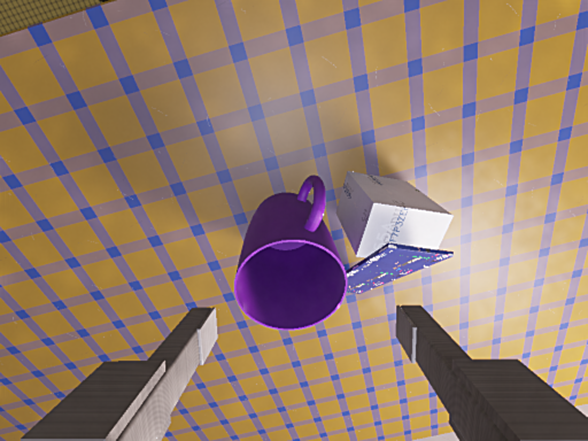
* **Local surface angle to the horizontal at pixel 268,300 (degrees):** 89
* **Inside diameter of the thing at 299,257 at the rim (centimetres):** 8.6
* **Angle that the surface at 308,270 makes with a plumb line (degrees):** 4
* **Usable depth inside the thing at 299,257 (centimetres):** 11.6
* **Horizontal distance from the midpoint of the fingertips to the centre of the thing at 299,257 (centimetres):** 3.1
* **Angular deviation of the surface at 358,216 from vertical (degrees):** 0
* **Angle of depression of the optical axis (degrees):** 64
